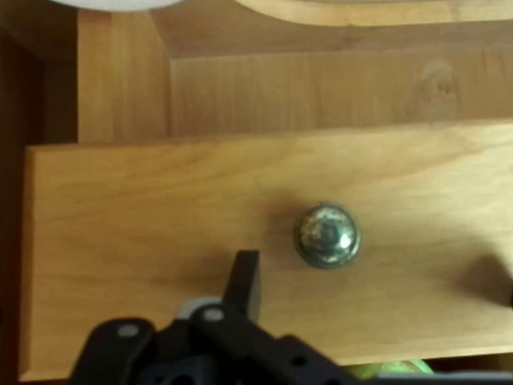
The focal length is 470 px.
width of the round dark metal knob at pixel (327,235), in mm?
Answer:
The round dark metal knob at pixel (327,235): about 22mm.
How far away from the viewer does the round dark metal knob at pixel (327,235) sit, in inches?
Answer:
6.2in or so.
